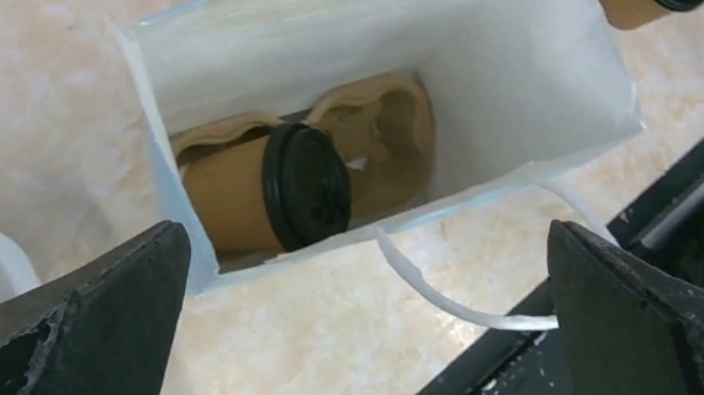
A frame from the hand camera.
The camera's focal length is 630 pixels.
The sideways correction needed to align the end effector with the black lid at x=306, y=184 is 1.5 inches to the left.
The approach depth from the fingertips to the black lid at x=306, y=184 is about 6.4 inches.
